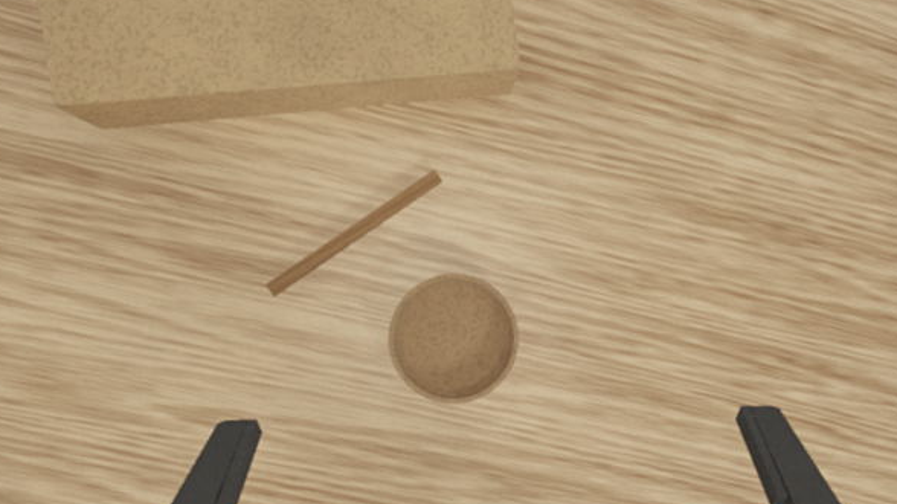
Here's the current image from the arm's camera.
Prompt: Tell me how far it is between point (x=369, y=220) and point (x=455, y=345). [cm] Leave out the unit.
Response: 9.0

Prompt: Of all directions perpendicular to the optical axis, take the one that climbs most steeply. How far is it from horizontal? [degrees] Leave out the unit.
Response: 4

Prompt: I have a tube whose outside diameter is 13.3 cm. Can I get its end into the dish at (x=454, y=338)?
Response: No

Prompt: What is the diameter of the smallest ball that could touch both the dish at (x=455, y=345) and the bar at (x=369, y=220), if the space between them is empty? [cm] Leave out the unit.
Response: 4.3

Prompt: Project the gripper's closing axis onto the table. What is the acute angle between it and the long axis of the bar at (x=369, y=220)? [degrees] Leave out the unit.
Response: 34

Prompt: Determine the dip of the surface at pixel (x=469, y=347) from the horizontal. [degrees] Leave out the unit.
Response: 0

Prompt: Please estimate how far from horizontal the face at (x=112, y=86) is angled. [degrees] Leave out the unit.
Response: 0

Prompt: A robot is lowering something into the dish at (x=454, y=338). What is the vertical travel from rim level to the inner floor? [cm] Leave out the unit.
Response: 1.1

